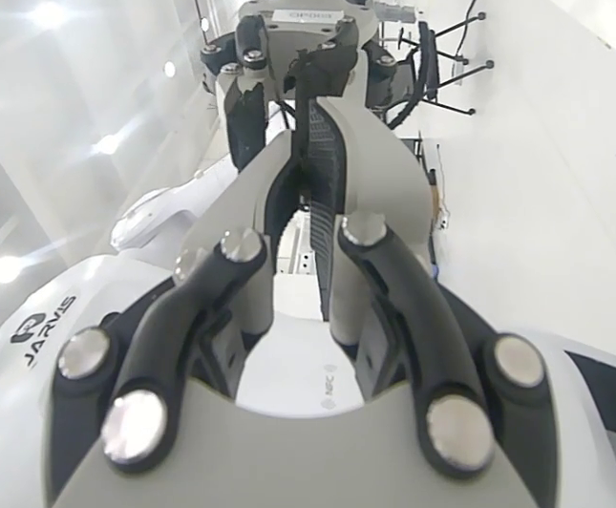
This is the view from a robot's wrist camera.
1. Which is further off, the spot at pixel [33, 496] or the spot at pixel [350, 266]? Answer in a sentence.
Seen from the camera, of the spot at pixel [33, 496] and the spot at pixel [350, 266] the further one is the spot at pixel [33, 496].
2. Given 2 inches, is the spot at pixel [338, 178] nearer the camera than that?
no
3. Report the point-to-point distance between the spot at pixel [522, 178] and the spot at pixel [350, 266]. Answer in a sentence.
The Euclidean distance from the spot at pixel [522, 178] to the spot at pixel [350, 266] measures 107.2 inches.
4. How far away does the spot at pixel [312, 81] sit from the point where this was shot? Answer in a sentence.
Along the camera's viewing axis, the spot at pixel [312, 81] is 6.2 inches out.
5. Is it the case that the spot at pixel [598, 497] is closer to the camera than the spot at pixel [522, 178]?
yes
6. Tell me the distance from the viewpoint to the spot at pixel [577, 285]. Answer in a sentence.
The z-distance from the camera to the spot at pixel [577, 285] is 78.3 inches.
